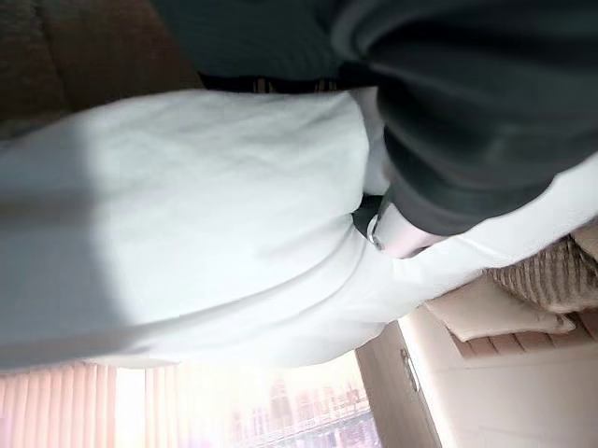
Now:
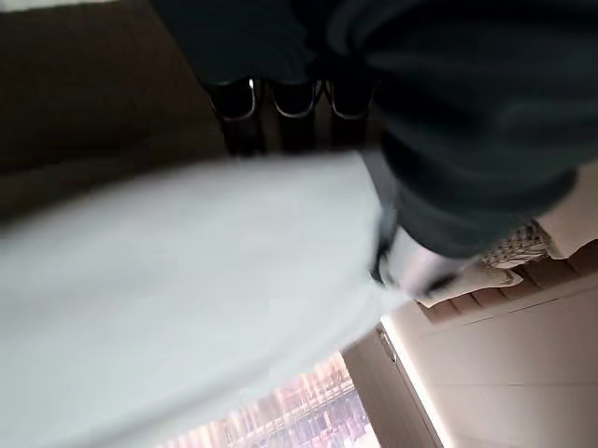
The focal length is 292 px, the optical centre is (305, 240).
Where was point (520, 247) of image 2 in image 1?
[578, 292]
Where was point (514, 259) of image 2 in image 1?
[568, 303]
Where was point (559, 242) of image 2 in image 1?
out of view
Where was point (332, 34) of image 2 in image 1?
on the gripper
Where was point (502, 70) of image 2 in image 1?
on the gripper
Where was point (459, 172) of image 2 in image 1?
on the gripper
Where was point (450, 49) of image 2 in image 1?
on the gripper
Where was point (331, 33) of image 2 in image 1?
on the gripper
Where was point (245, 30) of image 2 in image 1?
on the gripper
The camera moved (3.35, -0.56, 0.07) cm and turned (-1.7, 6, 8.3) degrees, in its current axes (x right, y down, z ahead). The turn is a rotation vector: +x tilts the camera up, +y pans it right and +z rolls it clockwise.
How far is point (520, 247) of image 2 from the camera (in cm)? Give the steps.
Match in image 1: (578, 292)
Lens distortion: small
Corrected for the turn = (578, 292) rotated by (1.7, -6, -8.3) degrees = (529, 245)
Disparity in x = 529 - 520 = 9 px, too small to triangulate
Depth ~ 103.4 cm
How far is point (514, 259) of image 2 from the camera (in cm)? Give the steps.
Match in image 1: (568, 303)
Lens distortion: small
Corrected for the turn = (568, 303) rotated by (1.7, -6, -8.3) degrees = (521, 256)
Disparity in x = 521 - 514 = 7 px, too small to triangulate
Depth ~ 106.2 cm
